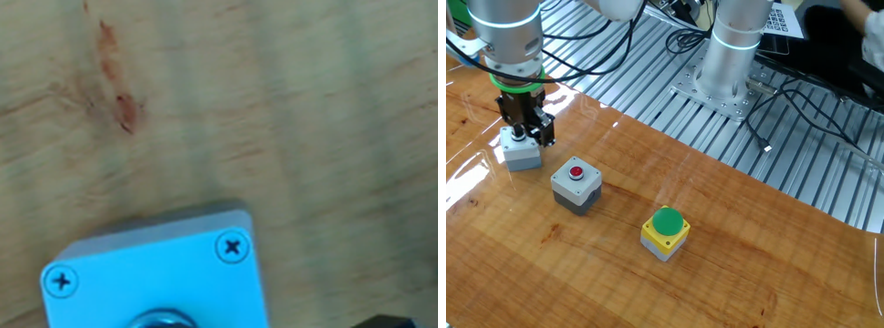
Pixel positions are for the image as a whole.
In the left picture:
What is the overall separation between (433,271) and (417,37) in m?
0.109

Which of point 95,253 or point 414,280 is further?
point 414,280

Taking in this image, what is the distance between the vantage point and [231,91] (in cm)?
36.0

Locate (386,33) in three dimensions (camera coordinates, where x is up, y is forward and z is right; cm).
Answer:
(6.0, 35.5, 7.7)

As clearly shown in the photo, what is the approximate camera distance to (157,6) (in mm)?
358

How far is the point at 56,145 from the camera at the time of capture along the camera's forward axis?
1.196ft

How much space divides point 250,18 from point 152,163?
0.080 m

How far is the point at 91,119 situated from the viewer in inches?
14.29

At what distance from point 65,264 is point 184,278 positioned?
1.64 inches

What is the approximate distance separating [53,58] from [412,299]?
0.652ft

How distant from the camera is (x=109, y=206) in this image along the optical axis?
1.201 ft

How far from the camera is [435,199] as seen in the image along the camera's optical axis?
361mm

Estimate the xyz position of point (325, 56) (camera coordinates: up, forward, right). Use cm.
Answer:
(4.9, 35.7, 4.9)

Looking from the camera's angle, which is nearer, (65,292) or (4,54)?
(65,292)

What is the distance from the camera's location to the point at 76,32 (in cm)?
36.0

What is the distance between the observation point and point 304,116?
360mm
